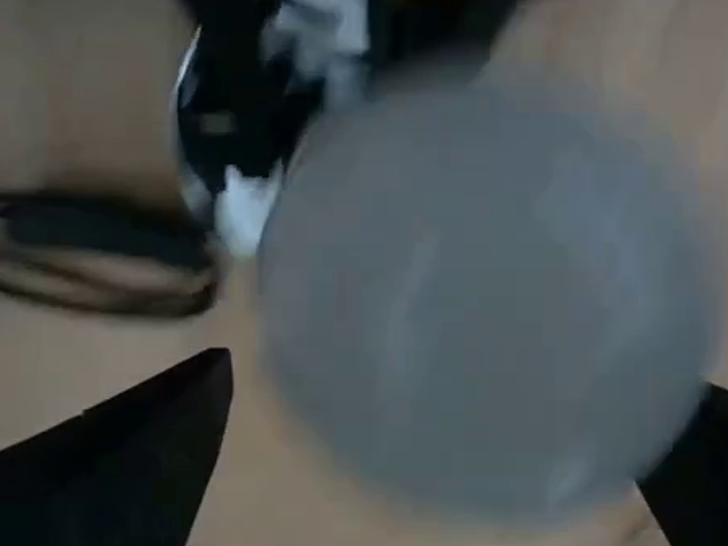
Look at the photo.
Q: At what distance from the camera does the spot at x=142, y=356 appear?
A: 0.193m
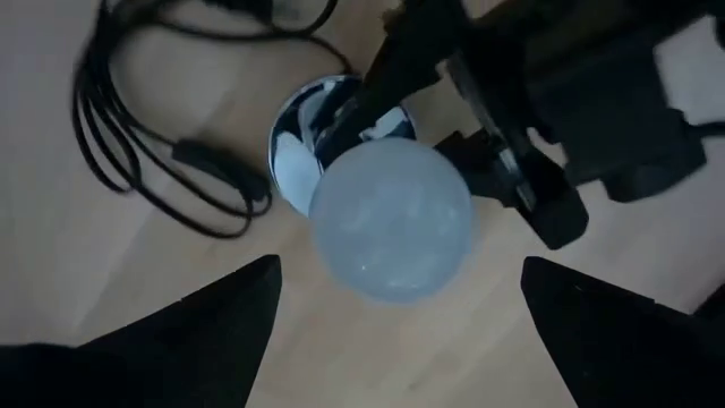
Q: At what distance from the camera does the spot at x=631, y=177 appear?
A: 0.122m
